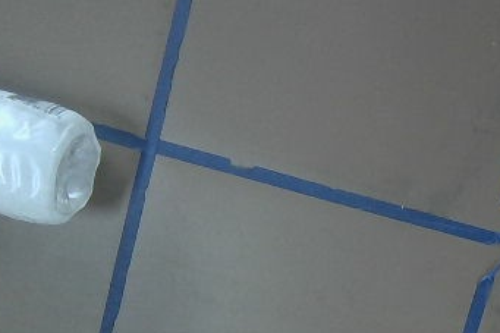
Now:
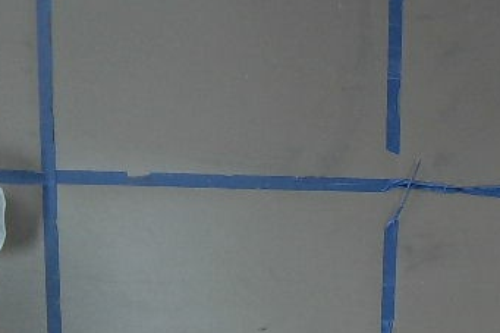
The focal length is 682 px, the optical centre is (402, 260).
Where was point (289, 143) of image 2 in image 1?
[404, 170]
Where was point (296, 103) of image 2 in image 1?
[422, 131]
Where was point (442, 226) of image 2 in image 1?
out of view
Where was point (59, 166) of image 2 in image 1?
[163, 136]
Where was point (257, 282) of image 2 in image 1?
[333, 304]
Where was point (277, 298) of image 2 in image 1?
[349, 326]
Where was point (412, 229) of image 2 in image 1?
out of view
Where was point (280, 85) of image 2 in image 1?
[411, 109]
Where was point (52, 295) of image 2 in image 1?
[121, 265]
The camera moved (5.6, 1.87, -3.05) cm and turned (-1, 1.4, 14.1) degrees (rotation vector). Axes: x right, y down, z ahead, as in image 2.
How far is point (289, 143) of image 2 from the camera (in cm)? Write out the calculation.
Same point in image 1: (404, 170)
Lens distortion: small
Corrected for the turn = (404, 170) rotated by (1, -1.4, -14.1) degrees = (364, 162)
Shift in x = 364 − 289 = 75 px
Pixels from centre = 364 − 402 = -38 px
Depth = (focal length × move right − pixels from centre × move ahead) ÷ shift = (682 × 5.6 − (-38) × (-3.05)) ÷ 75 = (3819.2 − 115.9) ÷ 75 = 3703.3 ÷ 75 = 49.4 cm
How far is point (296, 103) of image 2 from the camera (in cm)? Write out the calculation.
Same point in image 1: (422, 131)
Lens distortion: small
Corrected for the turn = (422, 131) rotated by (1, -1.4, -14.1) degrees = (372, 120)
Shift in x = 372 − 296 = 76 px
Pixels from centre = 372 − 402 = -30 px
Depth = (focal length × move right − pixels from centre × move ahead) ÷ shift = (682 × 5.6 − (-30) × (-3.05)) ÷ 76 = (3819.2 − 91.5) ÷ 76 = 3727.7 ÷ 76 = 49.0 cm
